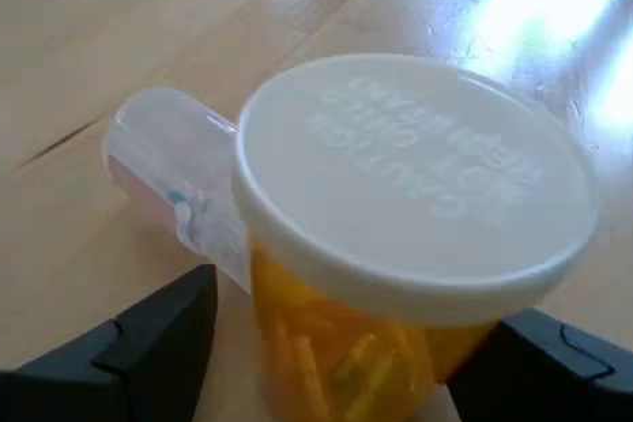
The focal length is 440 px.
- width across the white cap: 48 millimeters.
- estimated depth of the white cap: 60 millimeters.
